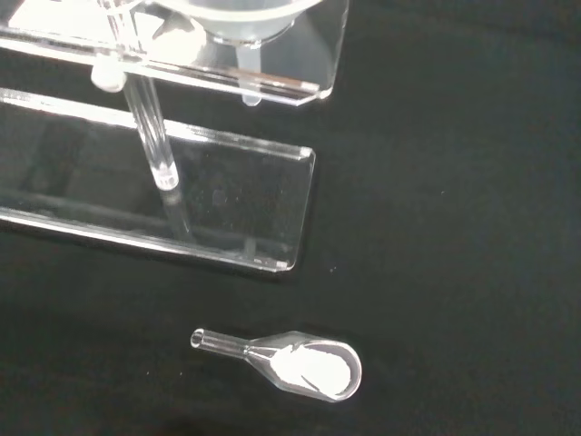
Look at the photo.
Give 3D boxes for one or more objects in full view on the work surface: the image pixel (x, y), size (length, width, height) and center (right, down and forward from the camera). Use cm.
- clear glass scoop: [297, 362], [10.7, 3.4, 1.9], [-1.0, 8.7, 34.5] cm

